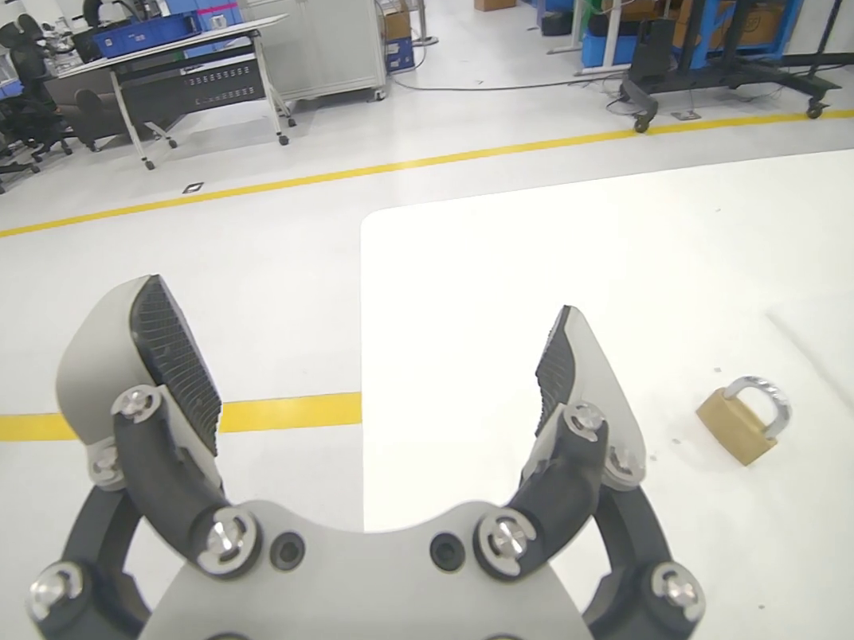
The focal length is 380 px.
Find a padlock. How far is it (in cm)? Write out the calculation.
Position in the image: (742, 419)
Endpoints: (722, 387), (776, 444)
Size in the image = √((776 − 722)² + (444 − 387)²) = 79 px
Physical size ≈ 4.4 cm
Depth = focal length × physical size / size in the image = 380 × 4.4 / 79 = 21.2 cm
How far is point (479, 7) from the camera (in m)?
5.457
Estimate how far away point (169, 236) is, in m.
2.148
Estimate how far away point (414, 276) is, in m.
0.427
